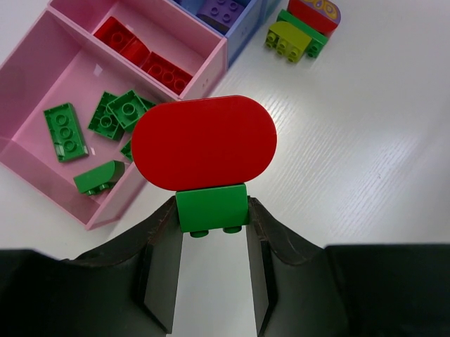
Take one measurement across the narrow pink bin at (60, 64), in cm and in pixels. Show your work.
Actual size ≈ 14.9 cm
Edges: (30, 182), (123, 59)
Size in the image = √((123 - 30)² + (182 - 59)²) = 154 px
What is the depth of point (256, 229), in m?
0.098
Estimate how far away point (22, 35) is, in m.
0.339
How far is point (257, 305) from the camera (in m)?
0.098
